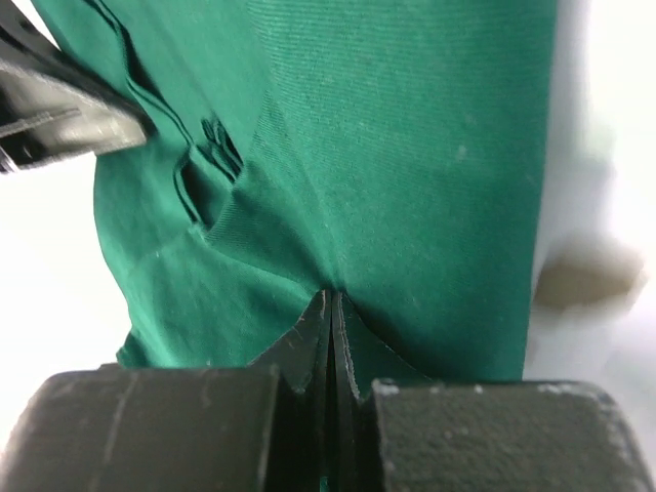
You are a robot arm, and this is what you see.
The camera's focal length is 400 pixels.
Looking at this photo, is pixel (436, 301) or pixel (442, 111) farther from where the picture was taken? Answer: Probably pixel (436, 301).
what is distance of pixel (162, 85) to the camera
Answer in millimeters. Answer: The camera is 185 mm from pixel (162, 85).
What's the depth of pixel (410, 256) in this frame? Answer in millimeters. Answer: Around 100 mm.
distance from pixel (528, 47) to pixel (465, 139)? Answer in millimeters. Answer: The distance is about 18 mm.
What distance separates pixel (528, 47) from the camera? Answer in millimeters. Answer: Somewhere near 64 mm.
